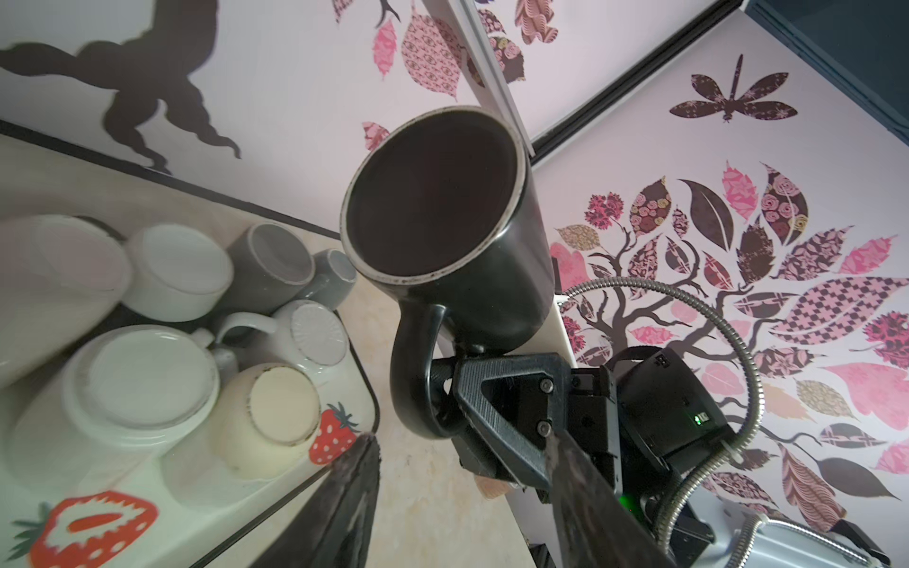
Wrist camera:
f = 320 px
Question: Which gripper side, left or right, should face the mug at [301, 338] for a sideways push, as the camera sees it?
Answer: left

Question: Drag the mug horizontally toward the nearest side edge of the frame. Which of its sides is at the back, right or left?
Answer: right

